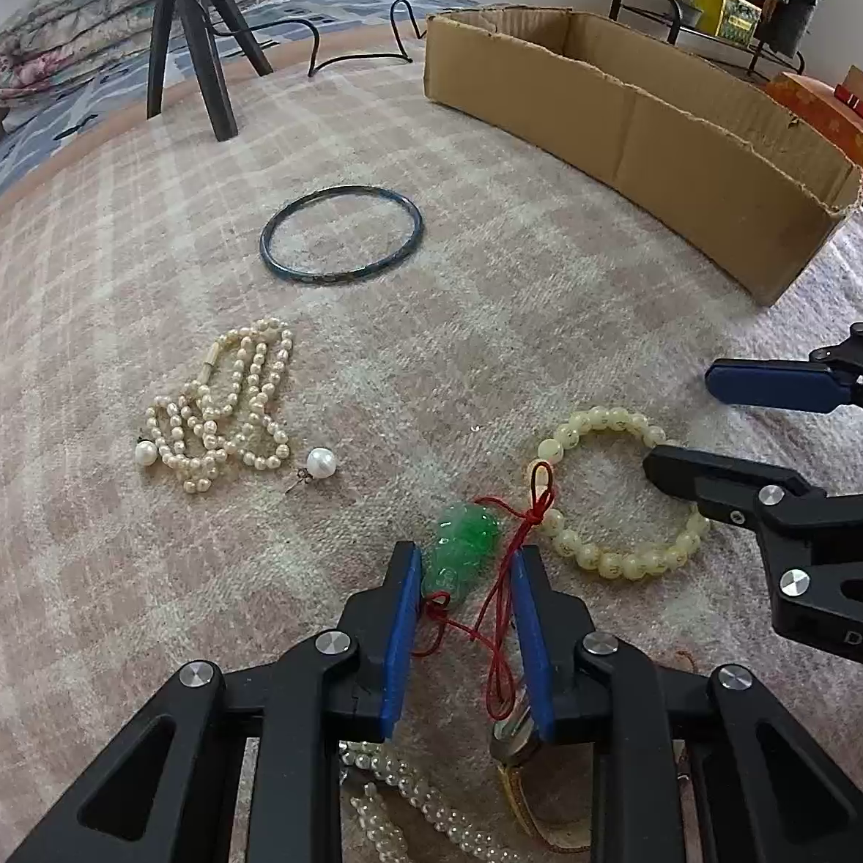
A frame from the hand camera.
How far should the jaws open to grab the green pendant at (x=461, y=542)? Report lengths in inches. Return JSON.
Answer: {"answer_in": 0.7}
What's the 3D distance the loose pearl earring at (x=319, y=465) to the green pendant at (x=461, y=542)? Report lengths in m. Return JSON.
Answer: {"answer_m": 0.046}
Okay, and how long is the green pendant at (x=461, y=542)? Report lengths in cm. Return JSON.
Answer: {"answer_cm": 2.6}
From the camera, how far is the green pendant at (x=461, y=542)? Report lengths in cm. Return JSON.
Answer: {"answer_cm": 12.0}
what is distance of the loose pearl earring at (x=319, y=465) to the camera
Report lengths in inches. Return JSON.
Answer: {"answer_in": 4.9}
